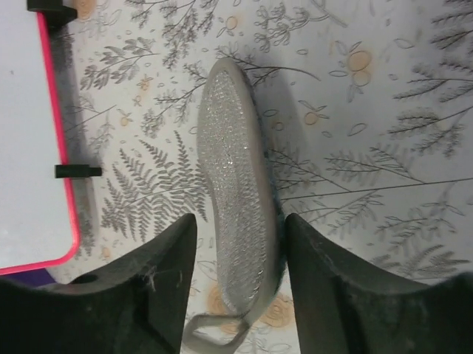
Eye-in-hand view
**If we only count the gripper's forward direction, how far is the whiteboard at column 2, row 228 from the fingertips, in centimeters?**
7.5 cm.

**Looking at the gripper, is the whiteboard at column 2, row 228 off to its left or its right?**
Left.

